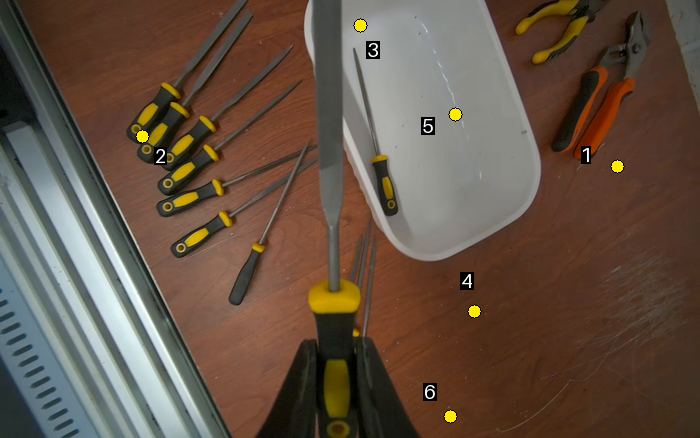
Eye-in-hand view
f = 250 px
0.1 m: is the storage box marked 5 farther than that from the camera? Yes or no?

Yes.

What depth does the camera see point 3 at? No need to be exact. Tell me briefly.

It's 0.26 m away.

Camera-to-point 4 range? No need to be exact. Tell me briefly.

It's about 0.30 m away.

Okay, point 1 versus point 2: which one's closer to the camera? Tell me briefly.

Point 2 is in front.

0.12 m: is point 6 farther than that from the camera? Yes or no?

Yes.

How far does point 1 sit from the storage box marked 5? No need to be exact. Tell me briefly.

Just about 0.24 m.

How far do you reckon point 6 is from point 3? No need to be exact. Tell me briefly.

roughly 0.44 m

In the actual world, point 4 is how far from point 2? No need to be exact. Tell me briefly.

About 0.40 m.

